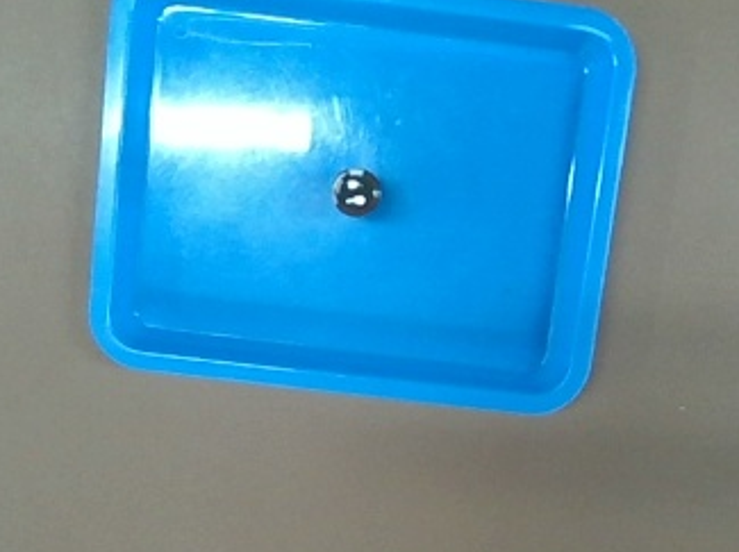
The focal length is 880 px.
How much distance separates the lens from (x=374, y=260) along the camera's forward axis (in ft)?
1.980

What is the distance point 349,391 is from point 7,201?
264mm

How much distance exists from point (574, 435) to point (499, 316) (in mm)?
101

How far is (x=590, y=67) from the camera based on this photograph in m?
0.584

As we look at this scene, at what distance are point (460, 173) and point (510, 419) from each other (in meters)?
0.174

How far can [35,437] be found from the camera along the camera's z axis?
0.615 metres

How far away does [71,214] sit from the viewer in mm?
603

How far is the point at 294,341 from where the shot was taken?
608mm

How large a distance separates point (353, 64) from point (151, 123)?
0.140m

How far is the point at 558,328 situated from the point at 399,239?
0.124 meters

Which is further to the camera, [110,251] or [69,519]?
[69,519]

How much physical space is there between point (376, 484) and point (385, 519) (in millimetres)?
26

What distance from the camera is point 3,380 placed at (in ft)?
2.008

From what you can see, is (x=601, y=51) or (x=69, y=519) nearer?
(x=601, y=51)

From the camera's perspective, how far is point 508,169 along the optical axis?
1.965 ft

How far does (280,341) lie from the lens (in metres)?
0.608

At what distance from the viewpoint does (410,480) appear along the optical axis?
2.027ft

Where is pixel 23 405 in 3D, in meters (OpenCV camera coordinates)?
(-0.241, 0.091, 0.613)

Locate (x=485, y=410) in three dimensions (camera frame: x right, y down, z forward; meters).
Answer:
(0.081, 0.095, 0.613)

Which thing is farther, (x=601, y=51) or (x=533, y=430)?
(x=533, y=430)

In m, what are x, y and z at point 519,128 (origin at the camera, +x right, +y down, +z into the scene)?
(0.101, -0.098, 0.596)
